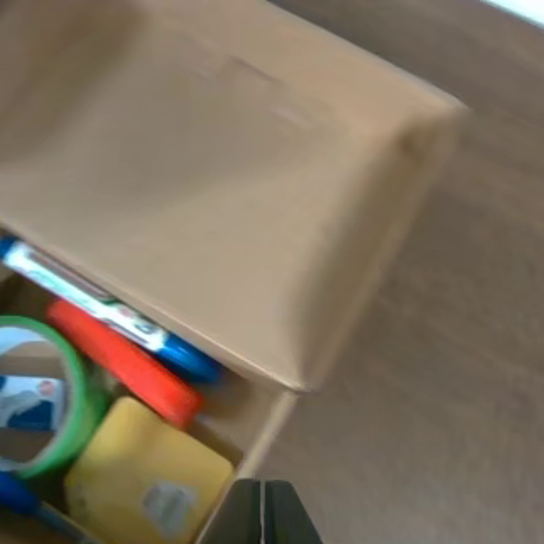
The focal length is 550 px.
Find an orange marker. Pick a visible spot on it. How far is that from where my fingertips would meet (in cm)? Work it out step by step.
Where the fingertips would meet: pixel (264, 503), depth ≈ 9.5 cm
Orange marker: pixel (152, 382), depth ≈ 30.8 cm
Forward = object depth - fingertip depth = 30.8 - 9.5 = 21.3 cm
Right of the fingertips ≈ -6.3 cm
Down from the fingertips ≈ 1.0 cm
Straight-line distance = sqrt(forward^2 + right^2 + down^2) = sqrt(21.3^2 + (-6.3)^2 + 1.0^2) = 22.2 cm
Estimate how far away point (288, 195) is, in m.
0.26
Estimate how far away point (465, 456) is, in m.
0.33
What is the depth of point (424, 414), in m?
0.34
